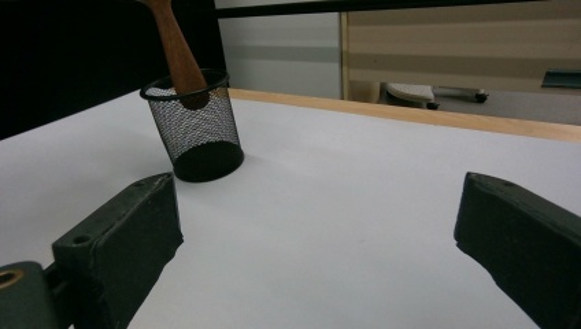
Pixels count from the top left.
- Which of the point at (563, 162) and the point at (85, 189) is the camera farther from?
a) the point at (563, 162)
b) the point at (85, 189)
- b)
- Has the point at (441, 159) got more than 6.6 inches of space between it and the camera?
a) Yes
b) No
- a)
- Not the pixel distance, the real one: how far is the point at (350, 210) from the point at (441, 159)?
a) 5.0 inches
b) 2.5 inches
c) 19.5 inches
d) 9.9 inches
- a)
- Using depth, how far is the point at (85, 189) from the point at (563, 162)?
a) 19.6 inches
b) 43.2 inches
c) 8.9 inches
d) 4.1 inches
- a)
- Check whether the distance from the camera to the point at (189, 214) is below 6 inches.
a) Yes
b) No
- b)
- What is the depth value of the point at (561, 82)?
a) 89.7 inches
b) 42.4 inches
- b)
- Checking: how far is the point at (350, 210) from my camera right now?
a) 10.2 inches
b) 17.1 inches
c) 3.7 inches
d) 6.1 inches
- a)
